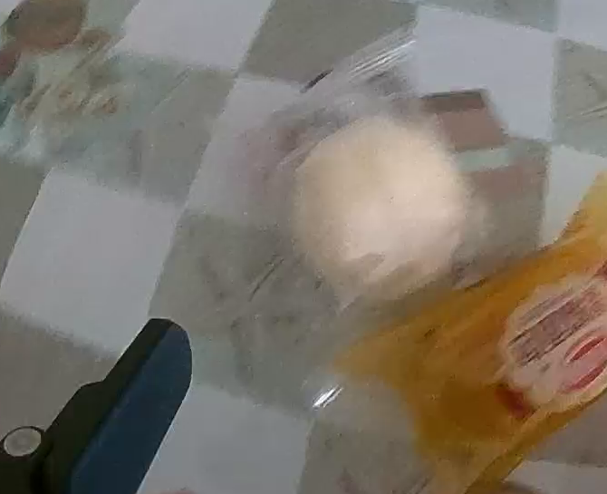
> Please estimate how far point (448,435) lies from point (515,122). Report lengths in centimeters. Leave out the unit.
12.9
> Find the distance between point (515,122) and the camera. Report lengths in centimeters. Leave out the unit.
20.9
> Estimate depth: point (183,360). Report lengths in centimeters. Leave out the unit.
11.5
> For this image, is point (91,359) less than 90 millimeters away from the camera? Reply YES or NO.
NO.
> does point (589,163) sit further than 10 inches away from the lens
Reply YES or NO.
NO.
